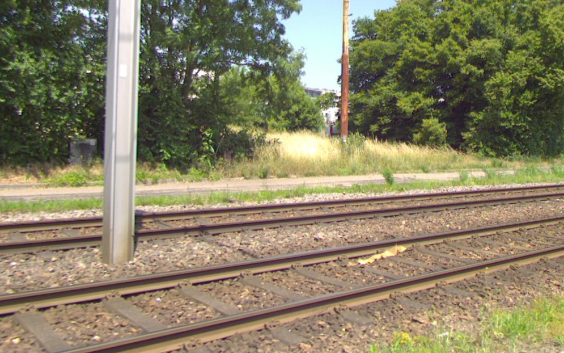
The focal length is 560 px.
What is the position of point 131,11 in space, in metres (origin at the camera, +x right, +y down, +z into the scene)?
(-1.66, -1.76, 6.22)

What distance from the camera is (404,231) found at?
8.75 meters

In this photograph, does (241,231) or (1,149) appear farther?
(1,149)

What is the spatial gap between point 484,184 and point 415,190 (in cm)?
349

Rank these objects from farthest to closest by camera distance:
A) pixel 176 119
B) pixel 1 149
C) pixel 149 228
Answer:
pixel 176 119 → pixel 1 149 → pixel 149 228

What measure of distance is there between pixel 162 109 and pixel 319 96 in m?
27.3

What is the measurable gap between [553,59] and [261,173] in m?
22.8

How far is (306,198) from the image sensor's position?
41.1 ft

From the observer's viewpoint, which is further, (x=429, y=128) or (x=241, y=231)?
(x=429, y=128)

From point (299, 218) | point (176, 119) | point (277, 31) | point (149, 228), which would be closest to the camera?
point (149, 228)

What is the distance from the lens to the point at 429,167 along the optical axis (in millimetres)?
25206

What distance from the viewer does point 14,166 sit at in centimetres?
1568

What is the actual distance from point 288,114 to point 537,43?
3936cm

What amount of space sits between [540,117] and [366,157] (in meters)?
16.2

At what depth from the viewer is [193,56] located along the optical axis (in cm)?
1730

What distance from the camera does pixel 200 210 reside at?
9.82 metres

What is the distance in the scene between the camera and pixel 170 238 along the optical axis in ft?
25.3

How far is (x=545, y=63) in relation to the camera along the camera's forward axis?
32.1 m

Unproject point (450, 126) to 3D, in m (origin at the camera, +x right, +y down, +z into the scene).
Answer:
(10.63, -3.00, 34.97)

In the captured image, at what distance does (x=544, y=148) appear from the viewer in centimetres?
3482

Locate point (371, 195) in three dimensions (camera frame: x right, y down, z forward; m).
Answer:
(2.17, 0.43, 13.51)

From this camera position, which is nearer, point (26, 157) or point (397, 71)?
point (26, 157)

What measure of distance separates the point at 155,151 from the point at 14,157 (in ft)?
13.9
